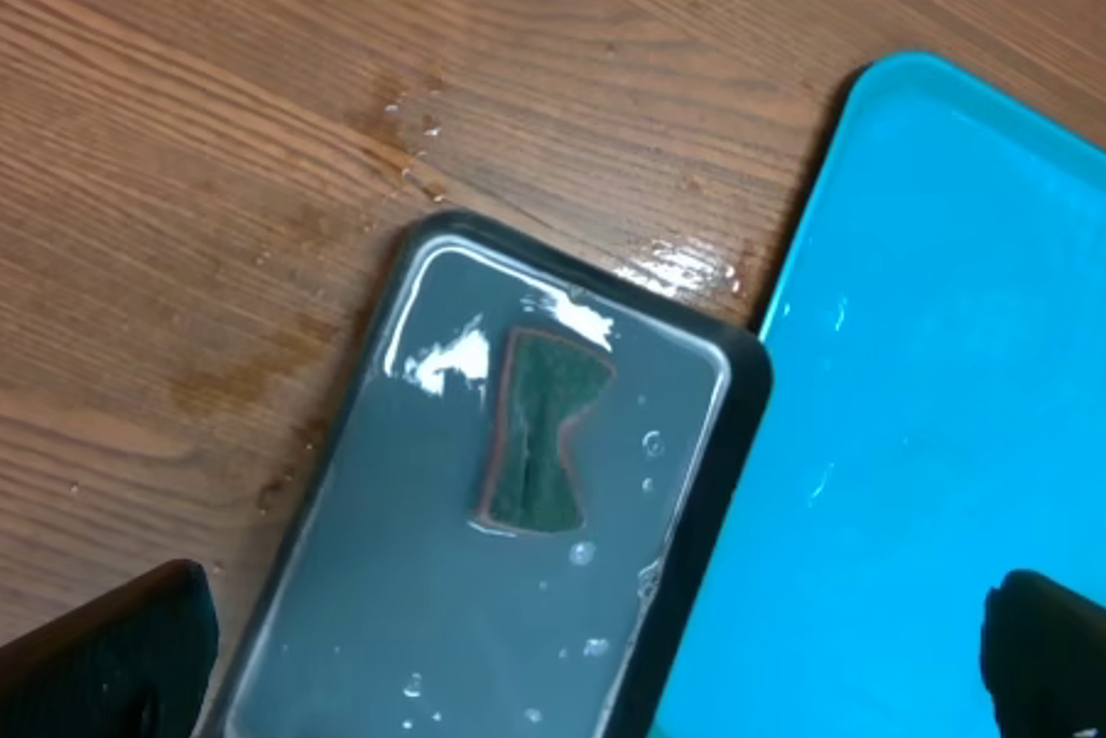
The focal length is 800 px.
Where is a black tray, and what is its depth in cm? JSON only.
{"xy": [342, 494], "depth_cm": 36.6}
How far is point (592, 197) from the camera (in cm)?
40.6
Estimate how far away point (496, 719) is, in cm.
38.1
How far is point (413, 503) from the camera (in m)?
0.374
